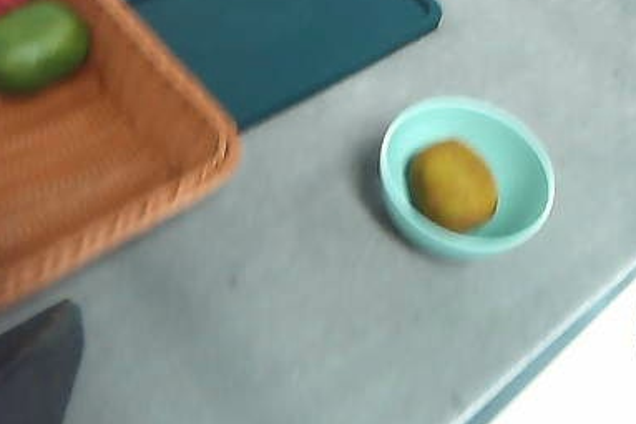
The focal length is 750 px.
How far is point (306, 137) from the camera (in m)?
0.566
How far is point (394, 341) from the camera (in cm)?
48.1
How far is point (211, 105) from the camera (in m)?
0.485
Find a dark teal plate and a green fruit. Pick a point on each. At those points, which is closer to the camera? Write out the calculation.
Dark teal plate: at (273, 22), depth ≈ 62.7 cm
Green fruit: at (37, 44), depth ≈ 50.0 cm
Comparison: 50.0 < 62.7
Closer to the camera: green fruit
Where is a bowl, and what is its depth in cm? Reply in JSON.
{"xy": [520, 160], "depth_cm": 53.9}
